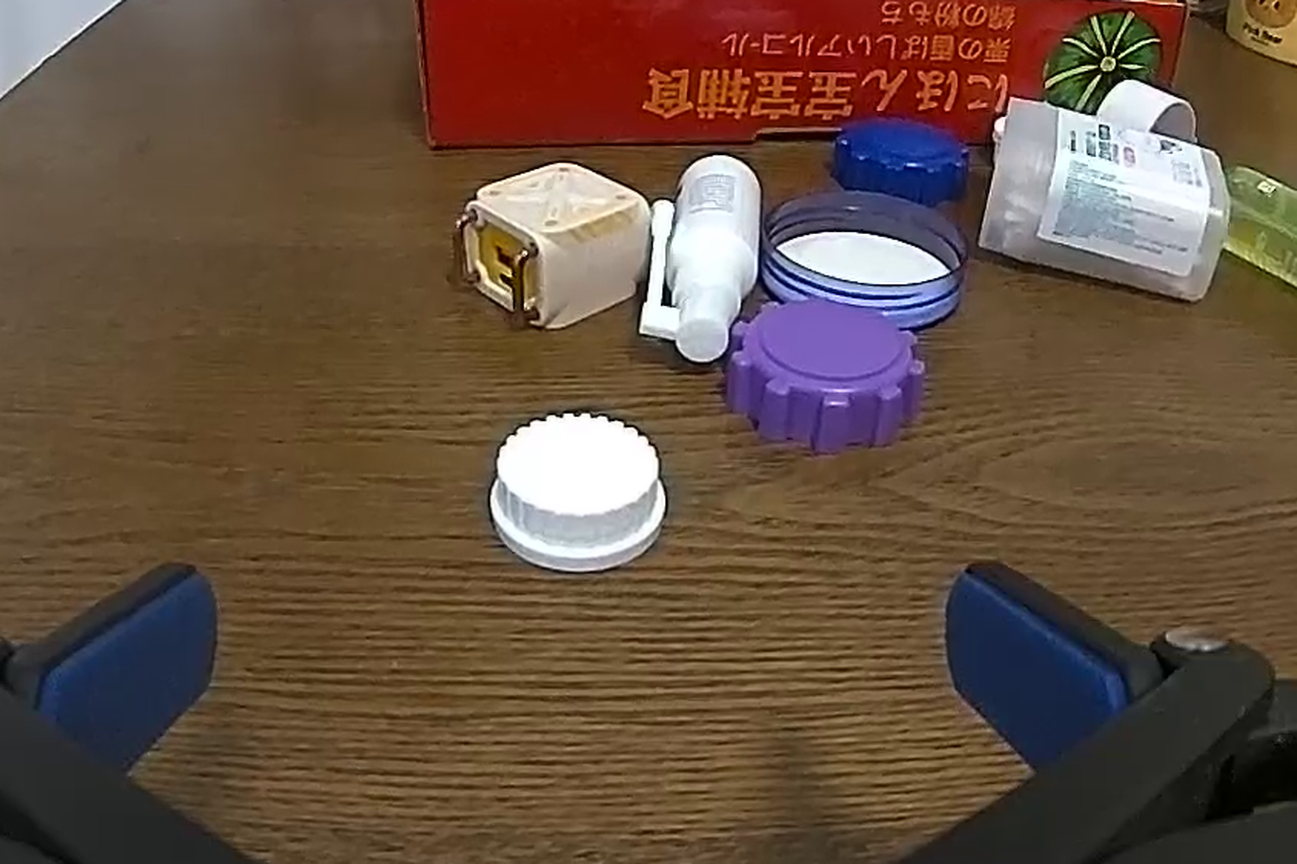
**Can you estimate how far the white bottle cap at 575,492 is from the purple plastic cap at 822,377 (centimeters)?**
7.7 cm

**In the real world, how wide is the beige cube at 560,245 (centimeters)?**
6.1 cm

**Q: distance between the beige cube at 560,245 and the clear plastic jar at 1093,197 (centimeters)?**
17.8 cm

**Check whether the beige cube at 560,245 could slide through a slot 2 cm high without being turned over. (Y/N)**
N

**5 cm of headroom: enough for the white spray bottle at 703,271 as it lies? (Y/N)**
Y

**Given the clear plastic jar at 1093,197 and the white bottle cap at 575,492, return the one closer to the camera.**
the white bottle cap

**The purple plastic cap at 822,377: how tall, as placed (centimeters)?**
1.9 cm

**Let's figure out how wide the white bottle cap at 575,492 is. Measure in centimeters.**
4.0 cm

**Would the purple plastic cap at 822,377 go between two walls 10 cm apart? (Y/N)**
Y

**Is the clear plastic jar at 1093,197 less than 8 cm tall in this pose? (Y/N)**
Y

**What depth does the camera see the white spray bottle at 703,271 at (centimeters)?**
33.4 cm

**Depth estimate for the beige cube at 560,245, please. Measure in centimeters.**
33.4 cm

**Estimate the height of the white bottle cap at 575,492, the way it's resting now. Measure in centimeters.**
1.7 cm

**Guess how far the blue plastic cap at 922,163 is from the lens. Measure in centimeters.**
42.0 cm

